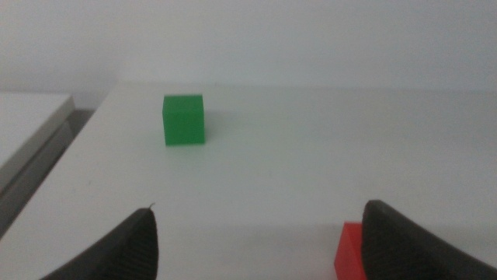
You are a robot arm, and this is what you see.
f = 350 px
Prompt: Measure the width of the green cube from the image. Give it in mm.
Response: 49

